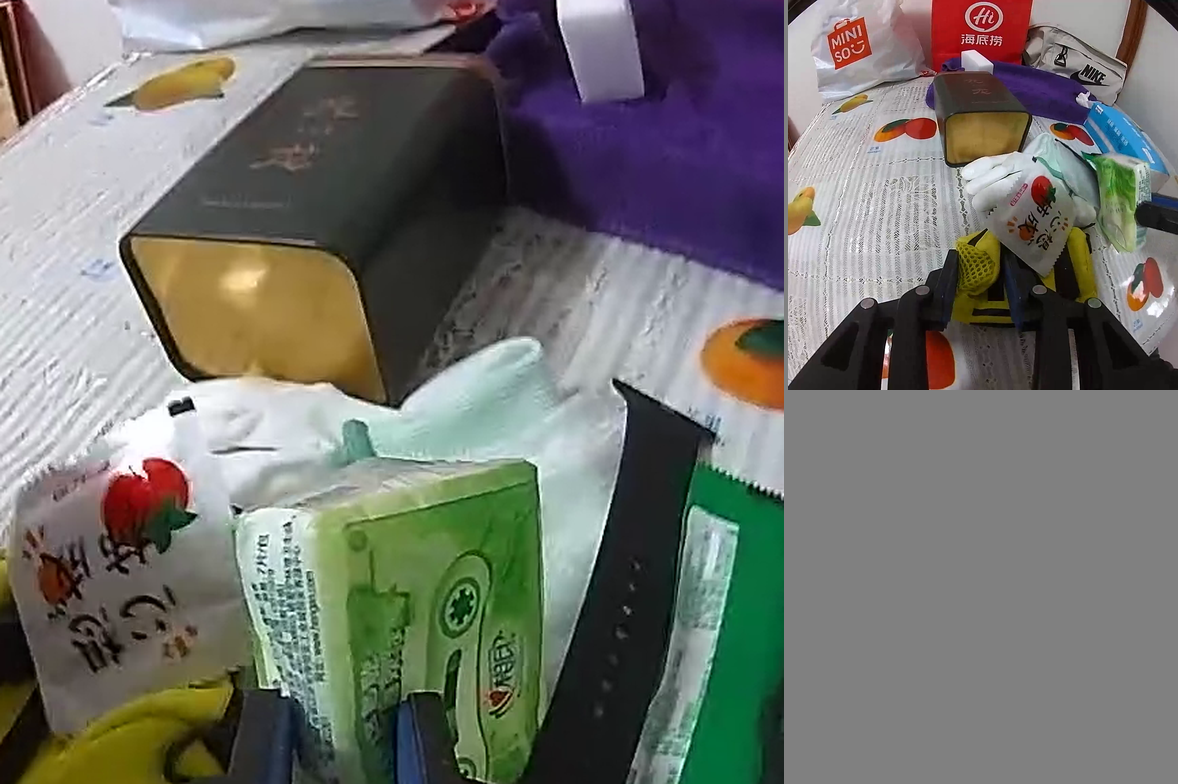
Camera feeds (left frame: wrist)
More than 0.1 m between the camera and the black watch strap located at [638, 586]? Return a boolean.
True
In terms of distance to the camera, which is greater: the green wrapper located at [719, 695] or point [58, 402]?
Point [58, 402]
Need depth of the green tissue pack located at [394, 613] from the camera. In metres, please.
0.114 m
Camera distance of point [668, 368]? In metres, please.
0.242 m
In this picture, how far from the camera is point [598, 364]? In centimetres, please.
24.7 cm
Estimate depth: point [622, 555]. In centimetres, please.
18.1 cm
